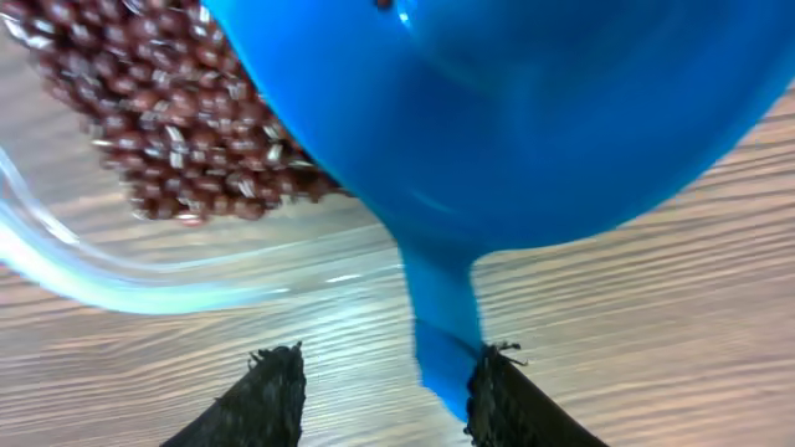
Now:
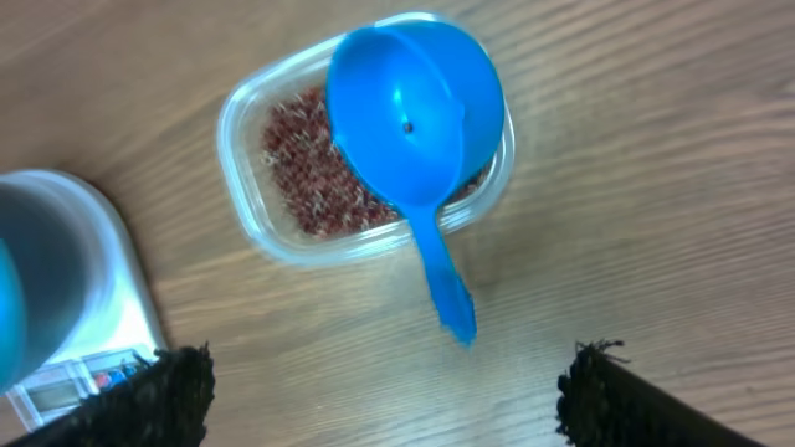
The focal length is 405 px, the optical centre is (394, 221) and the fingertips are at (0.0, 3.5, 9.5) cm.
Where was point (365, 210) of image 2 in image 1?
[283, 176]
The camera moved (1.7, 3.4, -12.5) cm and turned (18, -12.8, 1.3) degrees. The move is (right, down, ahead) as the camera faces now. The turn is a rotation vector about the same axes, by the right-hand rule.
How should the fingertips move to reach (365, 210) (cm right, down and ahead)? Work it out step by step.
In image 1: (283, 176)
Lens distortion: small
With the camera's turn undone = (283, 176) rotated by (-18, 12.8, -1.3) degrees = (376, 306)
Disparity in y = 306 - 210 = 96 px
Pixels from centre = 306 - 221 = 85 px
Depth = (focal length * move down - pixels from centre * move ahead) / disparity = (405 * 3.4 - 85 * (-12.5)) / 96 = (1377 - (-1062.5)) / 96 = 2439.5 / 96 = 25.4 cm
Right of the camera = (x - centre x) * depth / focal length = (365 - 394) * 25.4 / 405 = -1.8 cm
Down from the camera = (y - centre y) * depth / focal length = (210 - 221) * 25.4 / 405 = -0.7 cm
Offset = (right, down, depth) - fingertips = (-1.8, -0.7, 25.4) - (0.0, 3.5, 9.5) = (-1.8, -4.2, 15.9) cm
Between the fingers? no
